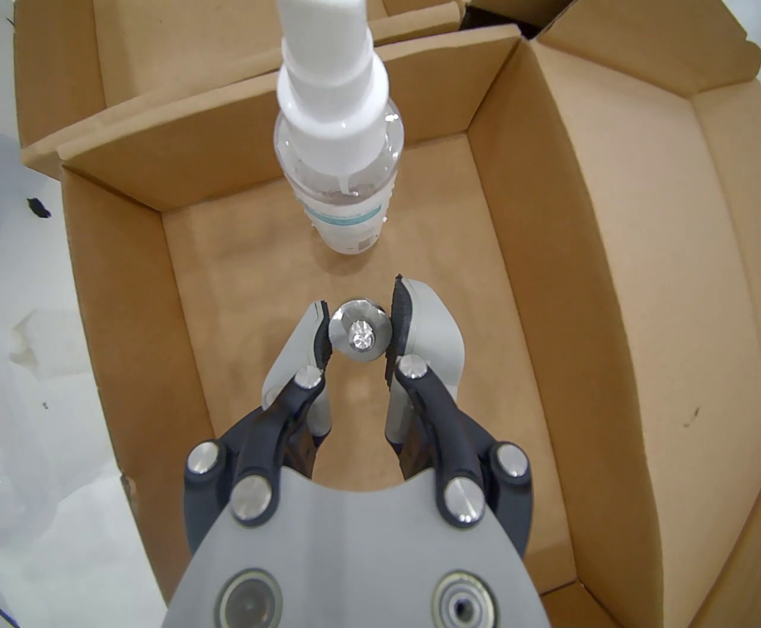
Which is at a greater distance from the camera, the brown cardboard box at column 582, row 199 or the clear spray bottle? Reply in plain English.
Seen from the camera, of the brown cardboard box at column 582, row 199 and the clear spray bottle the further one is the brown cardboard box.
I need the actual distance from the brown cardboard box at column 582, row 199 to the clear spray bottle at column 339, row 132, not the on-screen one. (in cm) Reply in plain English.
The direct distance between the brown cardboard box at column 582, row 199 and the clear spray bottle at column 339, row 132 works out to 11.3 cm.
